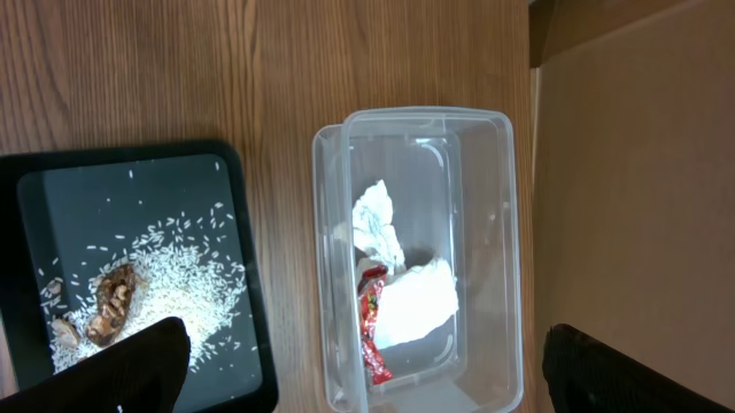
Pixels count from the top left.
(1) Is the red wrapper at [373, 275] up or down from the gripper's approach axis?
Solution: down
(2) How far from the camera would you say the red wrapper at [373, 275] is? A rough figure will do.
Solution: 38 cm
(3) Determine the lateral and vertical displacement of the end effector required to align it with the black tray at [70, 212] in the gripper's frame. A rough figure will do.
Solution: 26 cm to the left and 7 cm down
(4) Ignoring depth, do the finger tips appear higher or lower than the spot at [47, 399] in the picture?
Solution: higher
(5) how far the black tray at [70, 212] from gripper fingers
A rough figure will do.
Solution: 34 cm
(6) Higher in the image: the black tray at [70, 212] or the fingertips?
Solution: the black tray at [70, 212]
